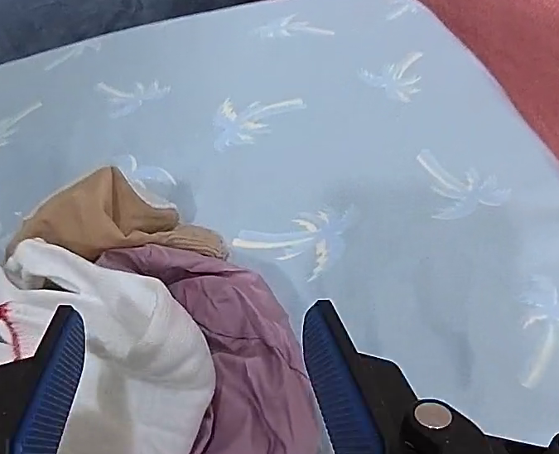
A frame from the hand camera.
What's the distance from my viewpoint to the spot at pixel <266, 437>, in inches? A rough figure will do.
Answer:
It's roughly 6 inches from the lens.
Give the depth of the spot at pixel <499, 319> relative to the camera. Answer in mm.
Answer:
200 millimetres or so.
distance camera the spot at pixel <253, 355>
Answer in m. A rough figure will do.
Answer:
0.16 metres.
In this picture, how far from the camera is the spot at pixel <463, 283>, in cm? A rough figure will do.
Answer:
21 centimetres or so.
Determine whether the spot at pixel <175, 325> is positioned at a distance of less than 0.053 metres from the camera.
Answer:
no
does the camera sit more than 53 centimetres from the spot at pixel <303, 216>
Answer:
no
